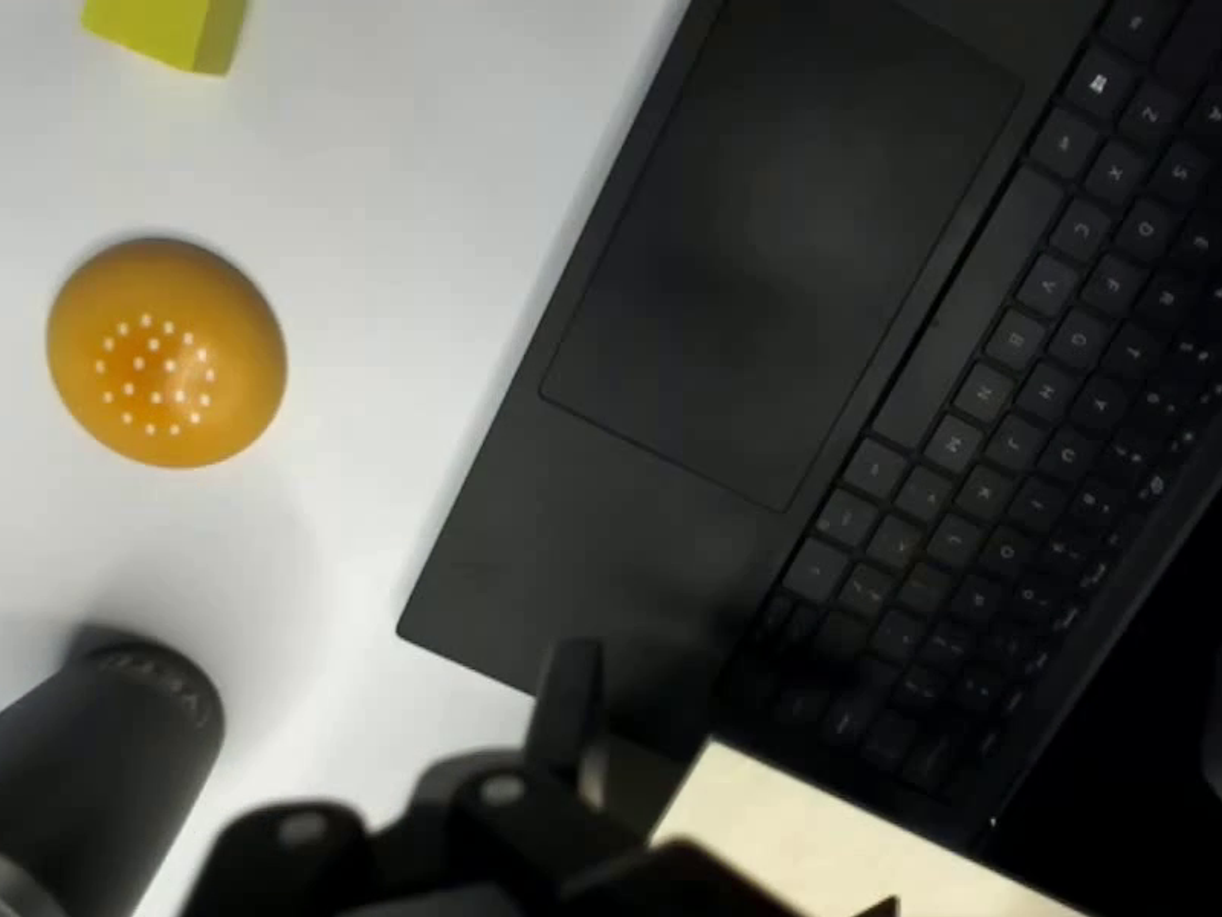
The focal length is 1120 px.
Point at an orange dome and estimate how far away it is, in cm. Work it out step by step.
Position in the image: (167, 352)
Endpoints: (48, 353), (286, 353)
Size in pixels = 286 - 48 = 238 px
Physical size ≈ 6.9 cm
Distance = focal length * physical size / size in pixels = 1120 * 6.9 / 238 = 32.5 cm
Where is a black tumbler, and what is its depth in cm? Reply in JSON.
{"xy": [58, 780], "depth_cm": 29.8}
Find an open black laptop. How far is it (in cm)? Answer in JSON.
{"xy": [775, 307], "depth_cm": 34.8}
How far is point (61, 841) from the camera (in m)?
0.284
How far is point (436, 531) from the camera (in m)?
0.374
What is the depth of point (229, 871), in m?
0.102
